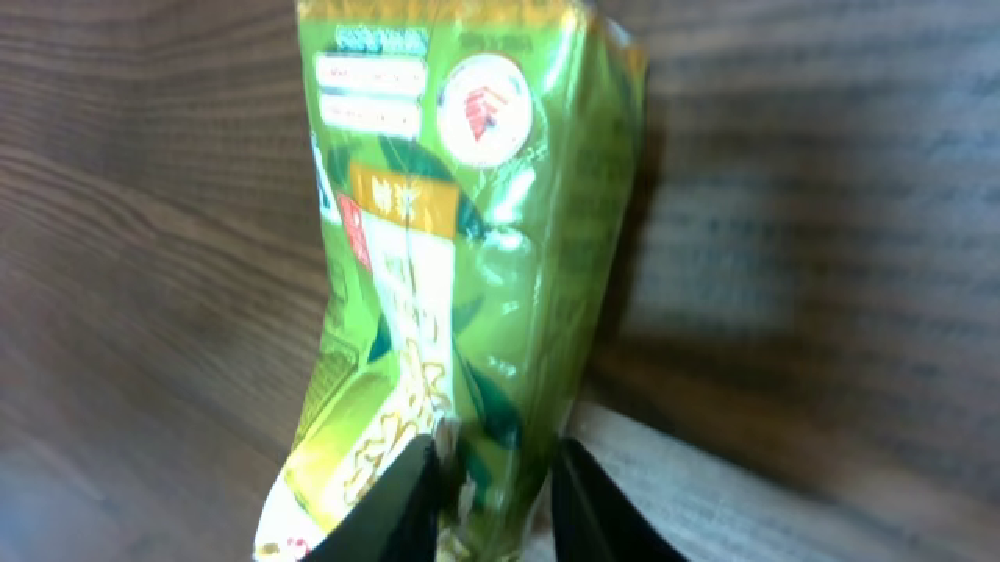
From the fingertips, how would one move along the gripper's axes to arrive at the green-yellow packet located at x=474, y=94? (in millimetres) Answer in JSON. Use signs: + is right and up and forward. -> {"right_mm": -3, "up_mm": 65, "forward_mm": 5}
